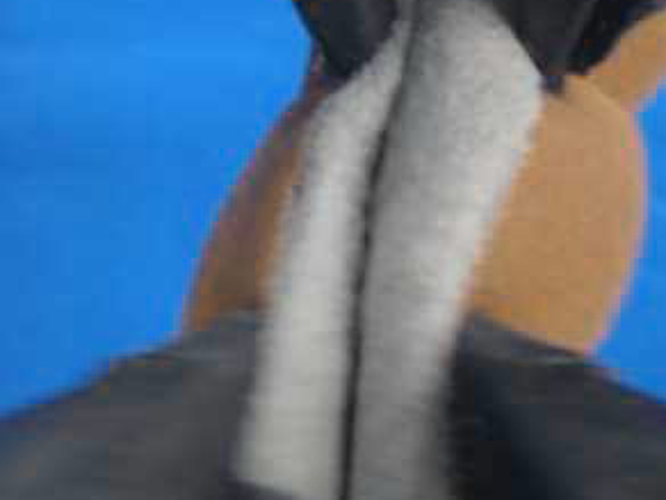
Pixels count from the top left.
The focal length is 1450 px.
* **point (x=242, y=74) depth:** 30.8 cm
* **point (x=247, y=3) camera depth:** 31.1 cm
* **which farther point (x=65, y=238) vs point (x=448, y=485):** point (x=65, y=238)
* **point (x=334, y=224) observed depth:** 14.2 cm
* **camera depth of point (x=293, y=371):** 13.7 cm
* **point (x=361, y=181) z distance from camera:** 14.4 cm
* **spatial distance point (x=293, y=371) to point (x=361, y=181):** 2.1 cm
